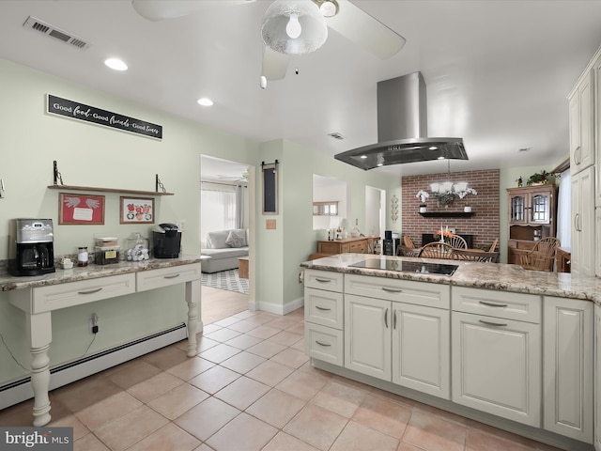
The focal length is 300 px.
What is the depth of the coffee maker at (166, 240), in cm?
280.3
